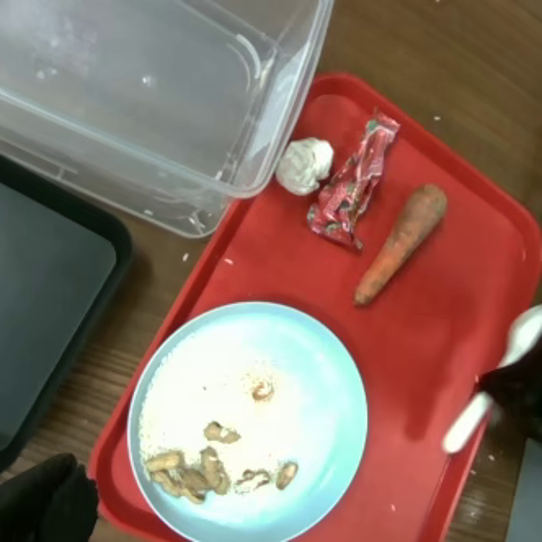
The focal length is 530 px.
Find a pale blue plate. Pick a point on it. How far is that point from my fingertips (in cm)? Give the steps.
Where the fingertips would meet: pixel (342, 482), depth ≈ 9.5 cm
Pale blue plate: pixel (224, 524), depth ≈ 39.3 cm
Forward = object depth − fingertip depth = 39.3 − 9.5 = 29.8 cm
Right of the fingertips ≈ -9.1 cm
Down from the fingertips ≈ 13.7 cm
Straight-line distance = √(forward² + right² + down²) = √(29.8² + (-9.1)² + 13.7²) = 34.0 cm
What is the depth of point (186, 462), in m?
0.386
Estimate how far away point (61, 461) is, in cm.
8.8
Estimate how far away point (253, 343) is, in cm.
41.6
